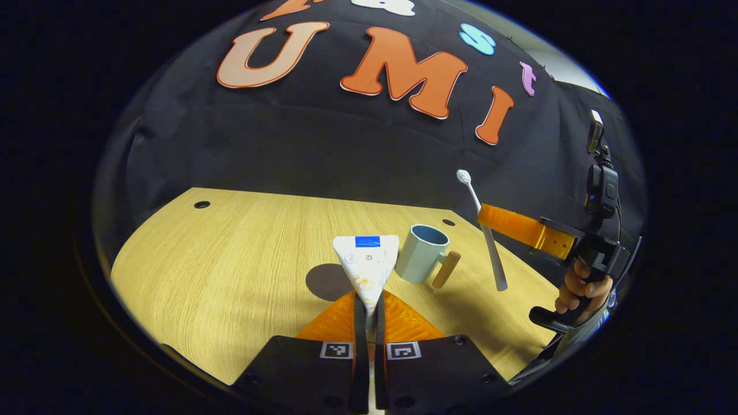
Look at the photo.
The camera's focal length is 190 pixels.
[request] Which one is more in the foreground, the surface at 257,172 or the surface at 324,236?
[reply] the surface at 324,236
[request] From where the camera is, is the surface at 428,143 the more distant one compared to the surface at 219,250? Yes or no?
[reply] yes
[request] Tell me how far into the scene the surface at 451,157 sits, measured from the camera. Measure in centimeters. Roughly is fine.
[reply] 61cm
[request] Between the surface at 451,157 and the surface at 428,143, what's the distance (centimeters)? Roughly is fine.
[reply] 11cm
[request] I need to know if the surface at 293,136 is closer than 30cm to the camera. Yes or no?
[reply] no
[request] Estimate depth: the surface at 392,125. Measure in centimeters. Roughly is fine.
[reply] 51cm
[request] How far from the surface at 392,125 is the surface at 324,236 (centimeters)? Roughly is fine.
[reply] 42cm
